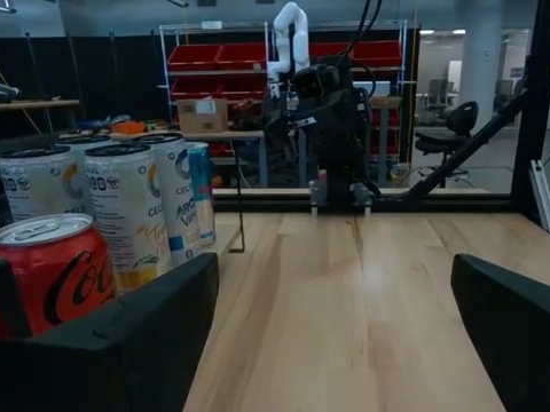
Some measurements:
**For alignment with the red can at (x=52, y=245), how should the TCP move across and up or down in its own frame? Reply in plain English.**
You'd move 16.1 cm left and 3.8 cm down.

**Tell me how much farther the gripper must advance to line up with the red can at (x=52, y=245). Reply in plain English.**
About 9.8 cm, forward only.

